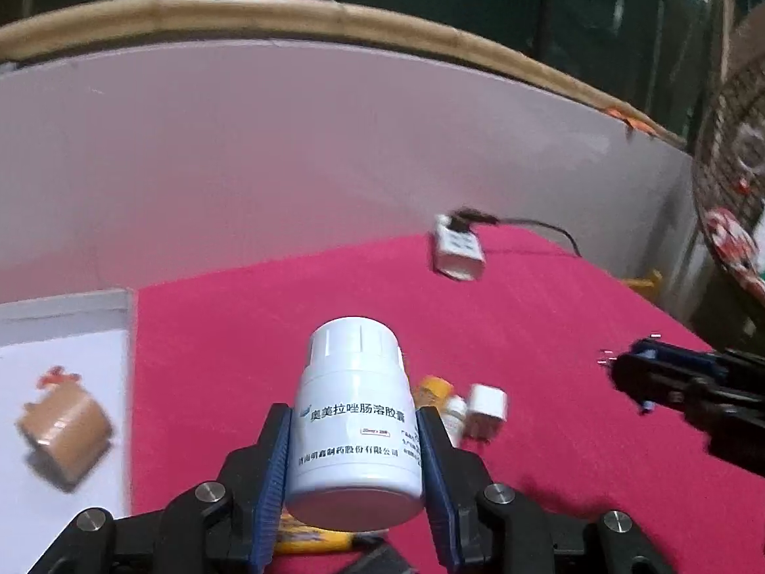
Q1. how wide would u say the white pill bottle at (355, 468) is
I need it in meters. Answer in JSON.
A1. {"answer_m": 0.032}

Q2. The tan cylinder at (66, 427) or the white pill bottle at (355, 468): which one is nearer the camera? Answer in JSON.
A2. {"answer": "white pill bottle"}

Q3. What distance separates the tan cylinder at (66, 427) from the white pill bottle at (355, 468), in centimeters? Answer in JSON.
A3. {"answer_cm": 20.2}

